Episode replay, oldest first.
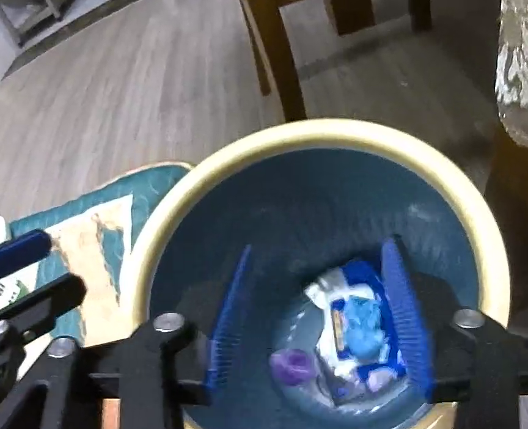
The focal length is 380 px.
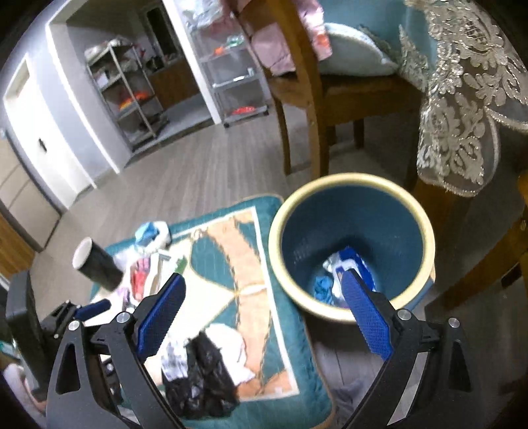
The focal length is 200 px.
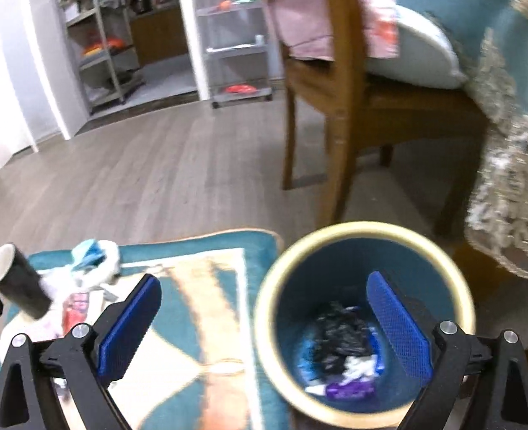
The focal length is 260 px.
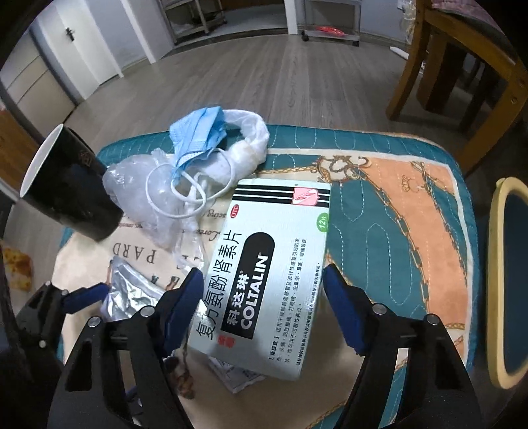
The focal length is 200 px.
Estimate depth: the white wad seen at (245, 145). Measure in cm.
15.2

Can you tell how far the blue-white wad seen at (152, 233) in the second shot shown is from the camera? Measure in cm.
39.5

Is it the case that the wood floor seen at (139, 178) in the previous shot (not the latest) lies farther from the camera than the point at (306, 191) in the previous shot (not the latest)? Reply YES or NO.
YES.

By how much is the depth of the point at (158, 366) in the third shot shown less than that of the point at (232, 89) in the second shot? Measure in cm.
106.0

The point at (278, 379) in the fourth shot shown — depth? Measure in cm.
10.7

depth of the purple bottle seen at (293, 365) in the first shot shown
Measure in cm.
41.7

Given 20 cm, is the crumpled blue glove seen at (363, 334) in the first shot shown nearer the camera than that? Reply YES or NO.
NO.

